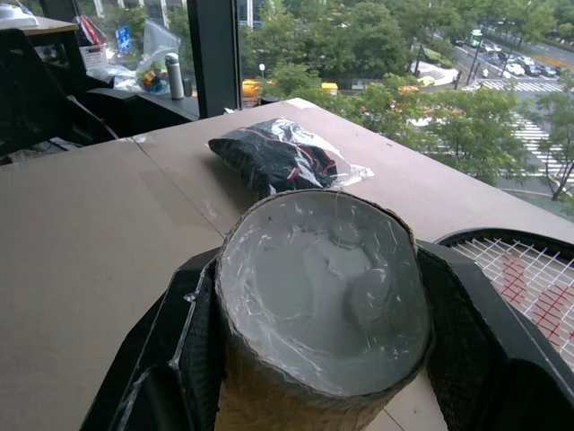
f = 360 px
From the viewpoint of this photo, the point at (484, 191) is 50.5 cm away.
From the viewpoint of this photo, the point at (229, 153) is 49.4 cm away.
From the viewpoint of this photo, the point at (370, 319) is 8.1 cm away.
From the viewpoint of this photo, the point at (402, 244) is 8.9 cm away.
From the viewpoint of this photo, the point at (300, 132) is 52.8 cm away.
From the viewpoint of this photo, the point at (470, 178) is 52.6 cm away.
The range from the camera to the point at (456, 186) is 52.0 cm.
